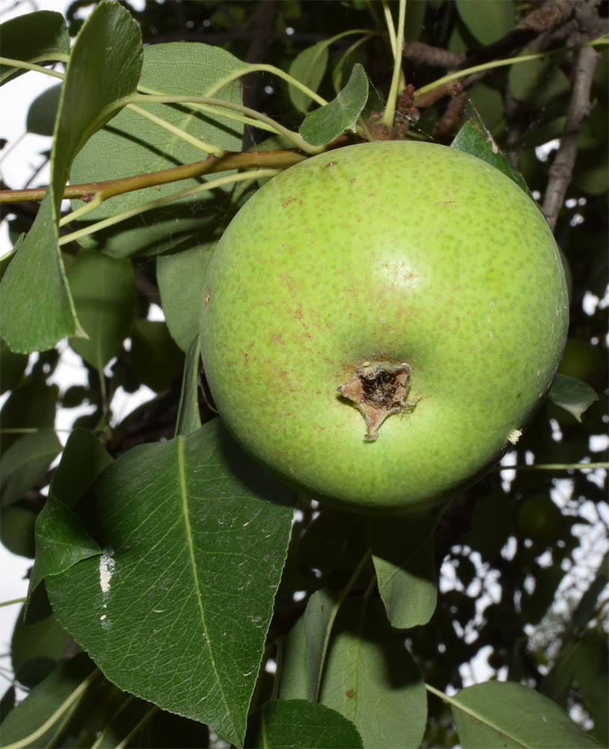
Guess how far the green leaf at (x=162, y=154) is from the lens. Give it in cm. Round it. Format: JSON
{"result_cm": 24}
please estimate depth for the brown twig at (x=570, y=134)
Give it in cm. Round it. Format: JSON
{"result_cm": 29}
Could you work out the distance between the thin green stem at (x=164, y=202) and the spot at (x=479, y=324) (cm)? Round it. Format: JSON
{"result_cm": 8}
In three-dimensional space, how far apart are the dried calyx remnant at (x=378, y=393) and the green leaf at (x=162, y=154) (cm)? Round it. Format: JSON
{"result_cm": 9}
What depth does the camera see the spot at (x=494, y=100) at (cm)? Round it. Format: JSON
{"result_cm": 36}
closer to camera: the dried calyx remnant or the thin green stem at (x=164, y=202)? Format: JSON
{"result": "dried calyx remnant"}
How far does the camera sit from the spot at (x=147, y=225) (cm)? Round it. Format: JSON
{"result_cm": 23}
